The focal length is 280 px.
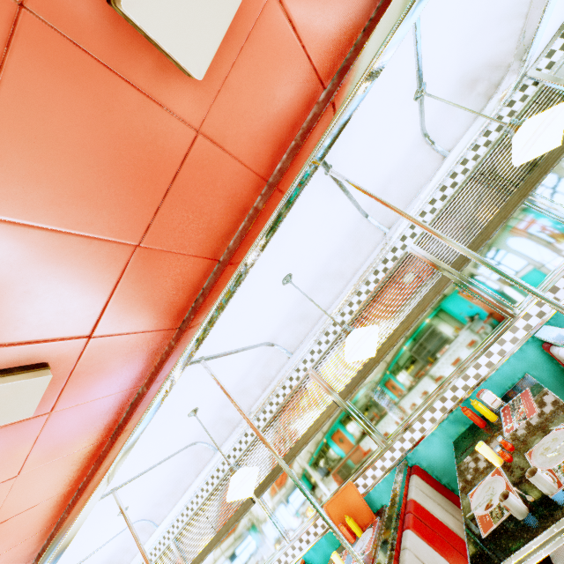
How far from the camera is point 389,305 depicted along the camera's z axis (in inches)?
133

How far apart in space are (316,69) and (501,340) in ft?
9.70

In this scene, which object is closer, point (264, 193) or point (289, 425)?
point (264, 193)

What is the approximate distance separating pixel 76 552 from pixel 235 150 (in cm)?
523

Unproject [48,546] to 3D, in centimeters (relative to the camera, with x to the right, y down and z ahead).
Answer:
(-249, 282, 300)

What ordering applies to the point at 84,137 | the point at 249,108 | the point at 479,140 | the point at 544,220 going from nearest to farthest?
1. the point at 84,137
2. the point at 249,108
3. the point at 544,220
4. the point at 479,140

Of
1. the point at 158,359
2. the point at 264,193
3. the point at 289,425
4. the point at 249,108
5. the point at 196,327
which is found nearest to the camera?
the point at 249,108

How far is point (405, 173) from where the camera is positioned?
315 centimetres

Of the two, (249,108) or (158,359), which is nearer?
(249,108)

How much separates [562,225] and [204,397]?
13.6ft

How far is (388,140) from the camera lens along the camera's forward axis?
101 inches

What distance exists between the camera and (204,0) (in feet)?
3.23

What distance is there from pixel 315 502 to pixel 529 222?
3218mm

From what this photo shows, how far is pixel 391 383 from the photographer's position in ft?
10.9

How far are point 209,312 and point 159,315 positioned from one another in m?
0.35

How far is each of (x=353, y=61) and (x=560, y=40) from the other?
2.64 meters

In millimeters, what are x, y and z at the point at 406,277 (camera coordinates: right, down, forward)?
(1465, -57, 3312)

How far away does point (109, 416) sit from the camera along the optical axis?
2383mm

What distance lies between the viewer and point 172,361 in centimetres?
224

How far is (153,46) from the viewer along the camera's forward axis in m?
1.04

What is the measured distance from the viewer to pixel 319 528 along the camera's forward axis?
358 centimetres

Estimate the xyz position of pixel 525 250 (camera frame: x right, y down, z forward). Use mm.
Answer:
(2430, -312, 2812)

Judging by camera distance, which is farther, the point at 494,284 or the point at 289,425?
the point at 289,425
